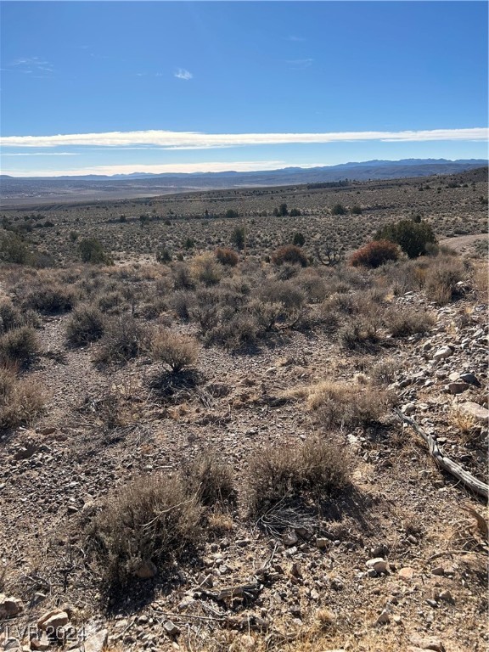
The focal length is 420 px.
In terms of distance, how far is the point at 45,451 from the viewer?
576 cm

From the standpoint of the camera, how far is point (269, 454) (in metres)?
4.78

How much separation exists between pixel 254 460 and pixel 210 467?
1.68 ft

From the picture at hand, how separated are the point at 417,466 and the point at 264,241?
29592 mm

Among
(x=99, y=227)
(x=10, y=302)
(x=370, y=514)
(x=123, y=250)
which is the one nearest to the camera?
(x=370, y=514)

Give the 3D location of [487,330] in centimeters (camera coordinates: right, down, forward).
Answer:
(449, 9, 770)

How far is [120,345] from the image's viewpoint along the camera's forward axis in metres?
9.80

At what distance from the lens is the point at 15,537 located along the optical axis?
4.21 meters

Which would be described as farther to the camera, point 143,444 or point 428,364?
point 428,364

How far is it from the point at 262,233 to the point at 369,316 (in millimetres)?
28881

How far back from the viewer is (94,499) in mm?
4723

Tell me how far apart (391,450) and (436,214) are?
4306cm

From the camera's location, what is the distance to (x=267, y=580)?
11.7 feet

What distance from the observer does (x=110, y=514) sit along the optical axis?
3.91 meters

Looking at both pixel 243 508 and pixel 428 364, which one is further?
pixel 428 364

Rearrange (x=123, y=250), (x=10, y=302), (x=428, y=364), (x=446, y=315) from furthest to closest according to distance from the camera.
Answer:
1. (x=123, y=250)
2. (x=10, y=302)
3. (x=446, y=315)
4. (x=428, y=364)

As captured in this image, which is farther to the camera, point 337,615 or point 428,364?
point 428,364

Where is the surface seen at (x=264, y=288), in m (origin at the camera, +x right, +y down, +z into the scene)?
(0.65, -1.23, 13.53)

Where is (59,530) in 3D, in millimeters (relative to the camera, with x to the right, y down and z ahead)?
(-1883, 2072, 4230)

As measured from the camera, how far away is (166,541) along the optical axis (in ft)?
12.5

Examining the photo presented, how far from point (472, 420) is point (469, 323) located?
4.06 metres

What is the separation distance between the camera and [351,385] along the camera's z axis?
7.24 meters

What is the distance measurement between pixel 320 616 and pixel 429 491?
78.0 inches
